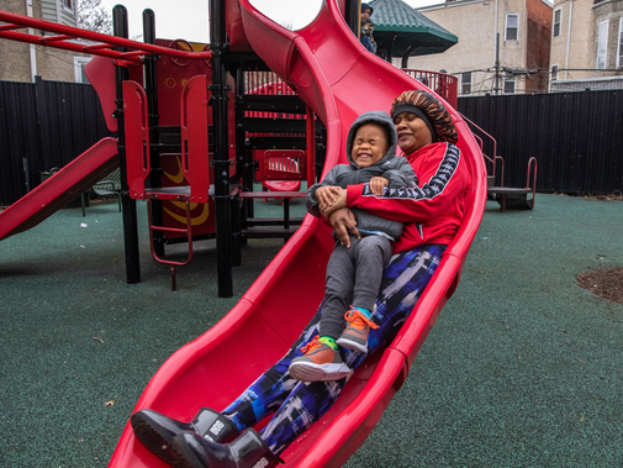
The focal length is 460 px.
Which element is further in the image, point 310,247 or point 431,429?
point 310,247

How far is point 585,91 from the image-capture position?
34.5 feet

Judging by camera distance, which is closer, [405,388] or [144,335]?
[405,388]

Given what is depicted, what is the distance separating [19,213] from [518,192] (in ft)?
24.9

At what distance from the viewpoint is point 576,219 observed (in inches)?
293

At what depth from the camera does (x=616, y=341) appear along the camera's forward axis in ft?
9.12

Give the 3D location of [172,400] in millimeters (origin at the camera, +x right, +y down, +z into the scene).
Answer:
(-507, 610, 1699)

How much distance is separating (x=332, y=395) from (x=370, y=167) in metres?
0.98

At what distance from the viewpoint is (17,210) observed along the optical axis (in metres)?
4.55

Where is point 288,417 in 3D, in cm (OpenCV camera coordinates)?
(-8, 62, 154)

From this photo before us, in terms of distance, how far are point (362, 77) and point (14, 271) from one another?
3.96 metres

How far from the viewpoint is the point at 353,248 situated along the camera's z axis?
1.83m

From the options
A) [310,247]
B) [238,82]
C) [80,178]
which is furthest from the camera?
[238,82]

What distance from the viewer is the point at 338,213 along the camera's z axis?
6.23 feet

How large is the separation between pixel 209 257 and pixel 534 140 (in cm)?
941

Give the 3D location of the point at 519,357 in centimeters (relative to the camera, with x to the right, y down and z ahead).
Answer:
(123, 73, 262)

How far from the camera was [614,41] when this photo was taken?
50.9ft

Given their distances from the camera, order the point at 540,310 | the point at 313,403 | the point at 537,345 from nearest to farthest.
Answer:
the point at 313,403
the point at 537,345
the point at 540,310

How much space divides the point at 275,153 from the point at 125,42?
3.93 m

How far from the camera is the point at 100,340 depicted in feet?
9.97

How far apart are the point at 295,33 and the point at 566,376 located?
2.87 meters

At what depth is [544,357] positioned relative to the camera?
2607 millimetres

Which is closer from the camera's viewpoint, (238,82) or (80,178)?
(80,178)
